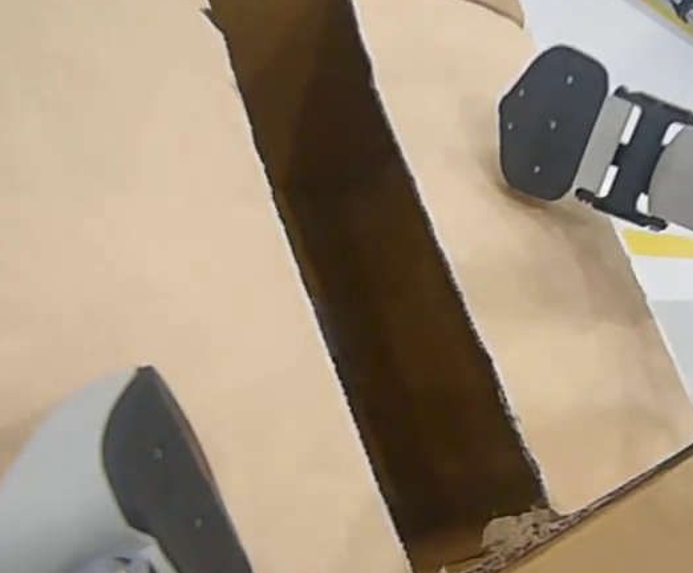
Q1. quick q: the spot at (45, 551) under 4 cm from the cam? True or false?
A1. False

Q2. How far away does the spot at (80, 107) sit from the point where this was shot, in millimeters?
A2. 166 mm

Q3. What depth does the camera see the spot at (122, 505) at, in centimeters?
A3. 8.7 cm

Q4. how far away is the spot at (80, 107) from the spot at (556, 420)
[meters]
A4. 0.171 m

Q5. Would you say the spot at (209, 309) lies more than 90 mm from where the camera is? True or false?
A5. True

